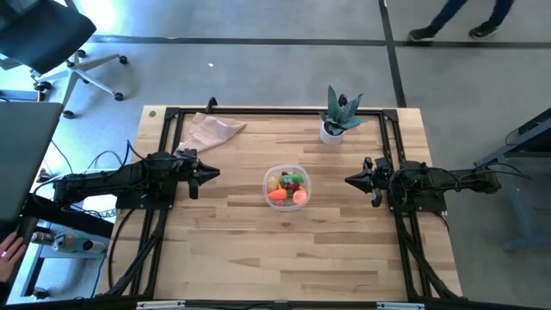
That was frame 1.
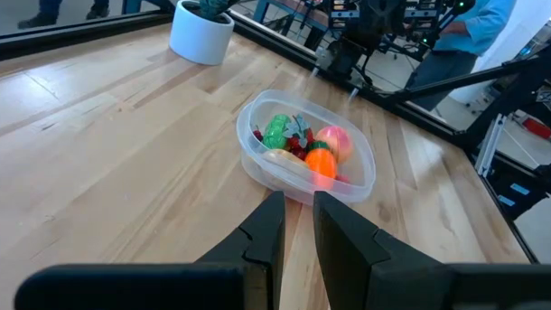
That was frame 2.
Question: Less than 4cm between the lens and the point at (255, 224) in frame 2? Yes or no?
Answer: no

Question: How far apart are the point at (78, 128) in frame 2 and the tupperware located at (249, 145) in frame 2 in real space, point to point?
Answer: 17cm

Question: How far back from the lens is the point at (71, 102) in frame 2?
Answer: 30cm

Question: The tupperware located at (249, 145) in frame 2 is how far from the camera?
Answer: 31cm

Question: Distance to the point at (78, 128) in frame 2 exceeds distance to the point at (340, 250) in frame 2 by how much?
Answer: 21cm

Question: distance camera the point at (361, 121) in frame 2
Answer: 59cm

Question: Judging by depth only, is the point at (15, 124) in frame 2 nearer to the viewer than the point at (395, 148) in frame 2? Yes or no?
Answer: yes

